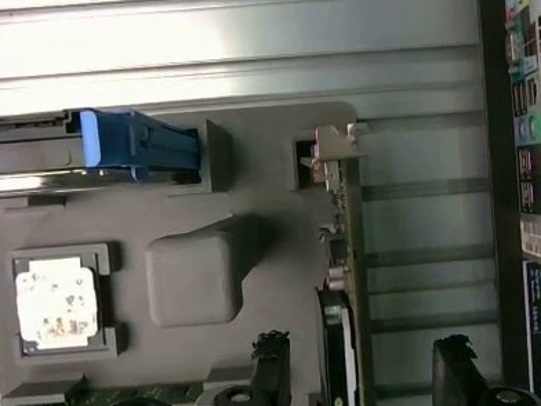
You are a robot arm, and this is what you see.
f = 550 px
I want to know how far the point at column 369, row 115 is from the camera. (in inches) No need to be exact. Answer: It's about 12 in away.
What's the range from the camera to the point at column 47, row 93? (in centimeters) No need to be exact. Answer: Its depth is about 33 cm.
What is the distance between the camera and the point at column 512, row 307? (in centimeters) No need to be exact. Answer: The point at column 512, row 307 sits about 29 cm away.
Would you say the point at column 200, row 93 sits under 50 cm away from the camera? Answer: Yep
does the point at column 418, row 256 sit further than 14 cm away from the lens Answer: Yep
